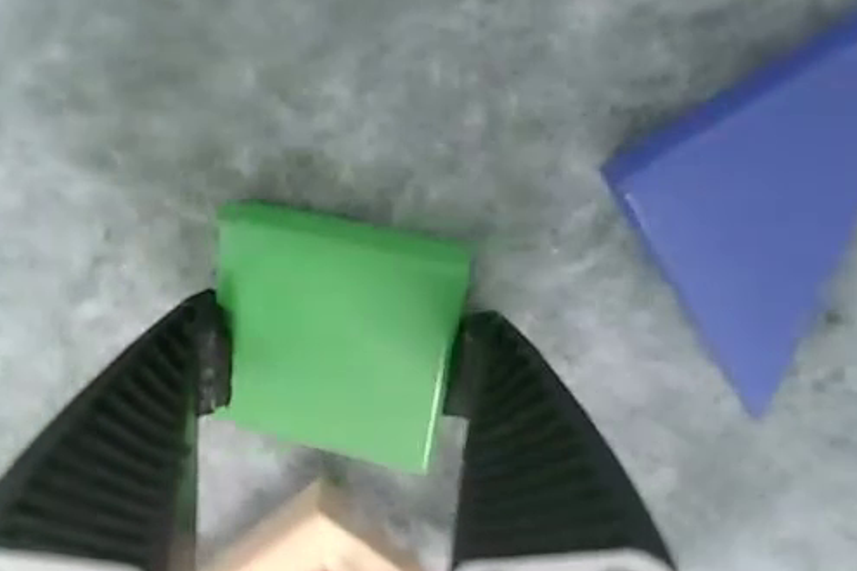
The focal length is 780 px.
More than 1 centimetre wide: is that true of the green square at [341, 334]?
yes

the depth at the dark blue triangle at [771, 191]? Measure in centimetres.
roughly 10 centimetres

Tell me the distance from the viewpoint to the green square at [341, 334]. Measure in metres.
roughly 0.11 metres

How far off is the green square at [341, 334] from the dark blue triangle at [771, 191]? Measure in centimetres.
roughly 6 centimetres

